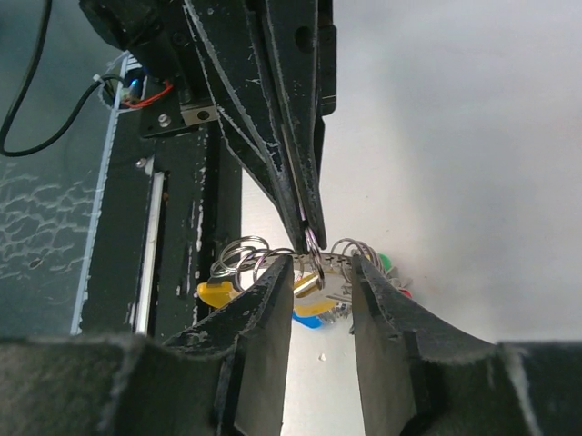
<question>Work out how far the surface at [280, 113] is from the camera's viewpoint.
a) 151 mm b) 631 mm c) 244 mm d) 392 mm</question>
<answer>a) 151 mm</answer>
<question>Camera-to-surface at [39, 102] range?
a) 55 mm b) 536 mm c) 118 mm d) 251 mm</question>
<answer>b) 536 mm</answer>
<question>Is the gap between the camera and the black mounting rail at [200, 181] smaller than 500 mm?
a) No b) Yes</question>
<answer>b) Yes</answer>
